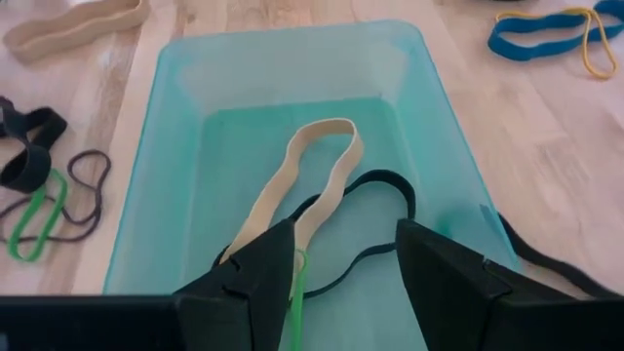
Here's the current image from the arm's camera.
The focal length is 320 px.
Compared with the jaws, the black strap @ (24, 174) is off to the left.
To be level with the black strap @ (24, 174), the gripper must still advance 112 mm.
